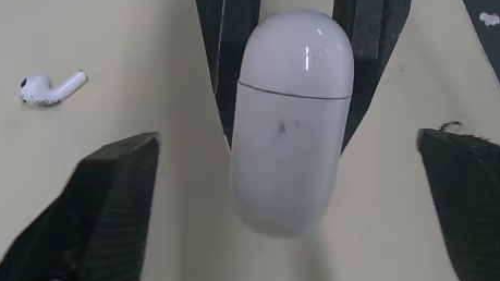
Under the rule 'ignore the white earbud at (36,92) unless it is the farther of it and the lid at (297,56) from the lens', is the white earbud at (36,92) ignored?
no

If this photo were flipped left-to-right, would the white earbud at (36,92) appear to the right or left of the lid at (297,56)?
right

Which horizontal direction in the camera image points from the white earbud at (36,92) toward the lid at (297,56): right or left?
right

